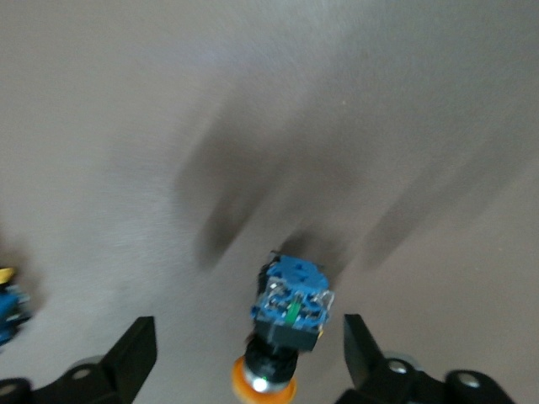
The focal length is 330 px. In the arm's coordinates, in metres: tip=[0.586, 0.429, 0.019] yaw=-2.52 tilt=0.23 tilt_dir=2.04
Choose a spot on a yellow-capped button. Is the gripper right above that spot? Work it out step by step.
Yellow-capped button: at (291, 306)
Going straight down, the gripper lands at: (253, 292)
Error right in the picture ≈ 0.021 m
Error up in the picture ≈ 0.018 m (measured in the arm's xy plane; from this camera angle, the point appears below the landing spot)
Picture right, in the arm's axes = (cos(yaw), sin(yaw)) = (cos(-2.52), sin(-2.52)) = (-0.813, -0.582)
Picture up, in the arm's axes = (-sin(yaw), cos(yaw)) = (0.582, -0.813)
Move = error right · picture right + error up · picture up = 0.021 · (-0.813, -0.582) + 0.018 · (0.582, -0.813) = (-0.007, -0.027) m
Goal = tip + move = (0.586, 0.429) + (-0.007, -0.027) = (0.579, 0.402) m
Length of the move = √((-0.007)² + (-0.027)²) = 0.028 m
Lined up (within 0.02 m)? 0.028 ≥ 0.02, so no
